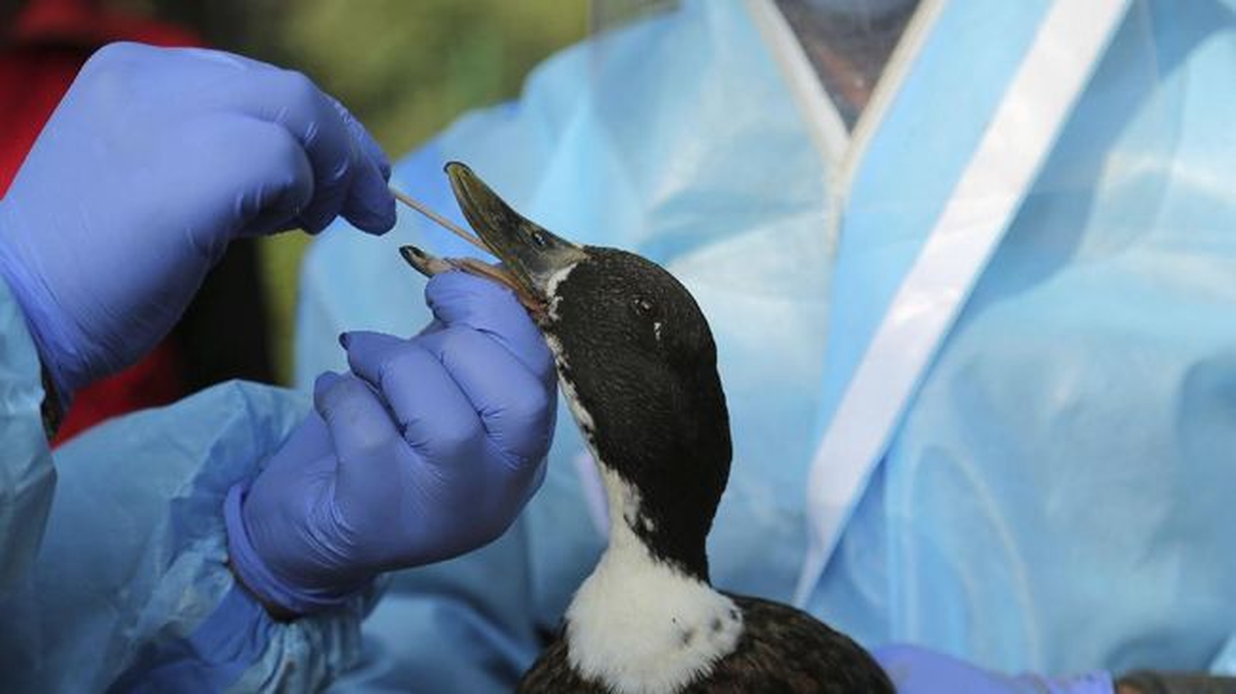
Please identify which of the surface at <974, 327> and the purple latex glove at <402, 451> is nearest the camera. purple latex glove at <402, 451>
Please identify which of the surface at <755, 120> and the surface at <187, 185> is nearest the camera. surface at <187, 185>
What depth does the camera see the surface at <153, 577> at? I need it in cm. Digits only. 87.9
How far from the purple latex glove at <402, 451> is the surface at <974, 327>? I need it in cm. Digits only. 27.2
